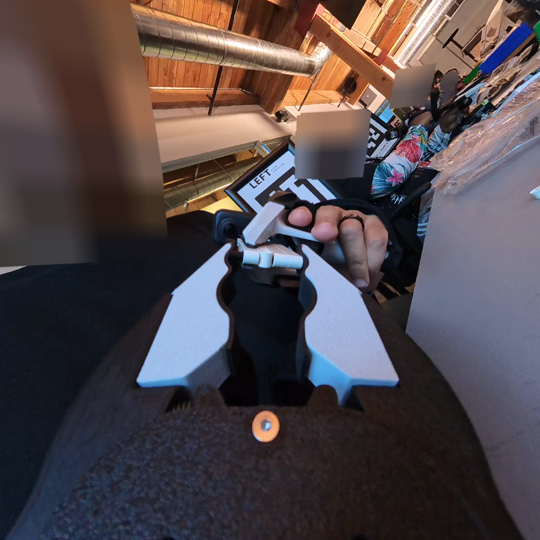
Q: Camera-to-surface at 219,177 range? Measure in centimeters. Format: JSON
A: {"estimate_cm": 375.4}
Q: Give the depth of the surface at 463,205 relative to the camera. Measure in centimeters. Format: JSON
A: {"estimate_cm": 31.9}
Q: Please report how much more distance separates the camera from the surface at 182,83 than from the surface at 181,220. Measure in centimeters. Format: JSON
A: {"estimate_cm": 259.1}
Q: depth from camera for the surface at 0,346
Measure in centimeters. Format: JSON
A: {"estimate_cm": 18.2}
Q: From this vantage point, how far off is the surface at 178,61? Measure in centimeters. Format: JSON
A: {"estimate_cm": 267.9}
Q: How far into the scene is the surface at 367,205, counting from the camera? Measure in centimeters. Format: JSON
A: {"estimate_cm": 23.2}
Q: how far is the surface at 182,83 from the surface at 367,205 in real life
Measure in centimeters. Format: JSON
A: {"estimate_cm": 381.9}
